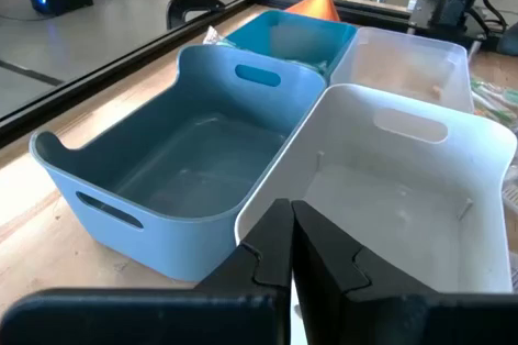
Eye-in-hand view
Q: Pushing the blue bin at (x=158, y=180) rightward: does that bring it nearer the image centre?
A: Yes
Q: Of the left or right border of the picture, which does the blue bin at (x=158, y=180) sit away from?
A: Right
